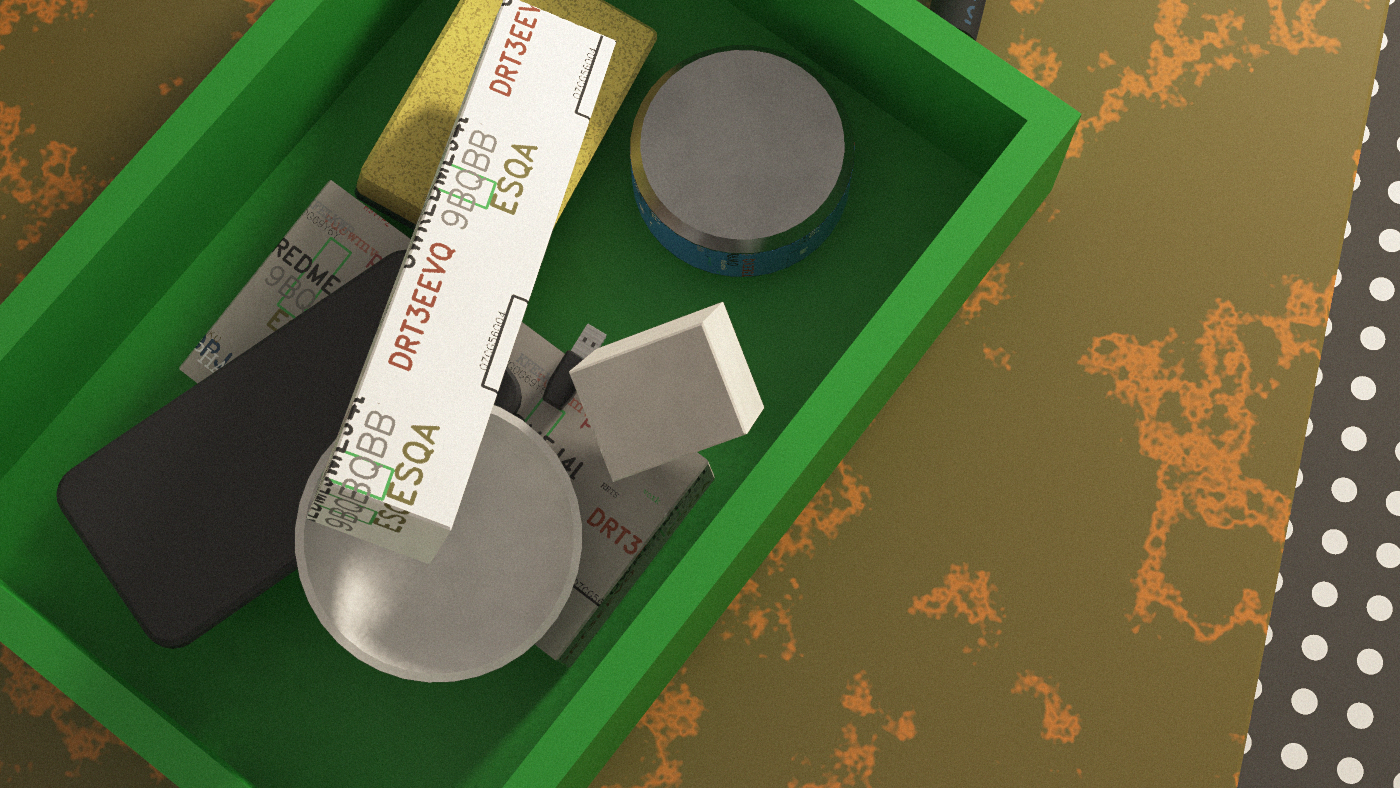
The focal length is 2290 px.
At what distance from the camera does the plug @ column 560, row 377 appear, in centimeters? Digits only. 81.1
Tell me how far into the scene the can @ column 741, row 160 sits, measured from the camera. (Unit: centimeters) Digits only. 86.0
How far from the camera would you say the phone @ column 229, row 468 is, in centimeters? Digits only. 80.6
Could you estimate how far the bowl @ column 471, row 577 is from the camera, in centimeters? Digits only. 80.7
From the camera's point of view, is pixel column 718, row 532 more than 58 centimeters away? Yep
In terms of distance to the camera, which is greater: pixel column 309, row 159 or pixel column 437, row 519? pixel column 309, row 159
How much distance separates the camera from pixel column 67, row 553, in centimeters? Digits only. 85.3
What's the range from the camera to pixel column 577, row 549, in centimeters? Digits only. 79.4
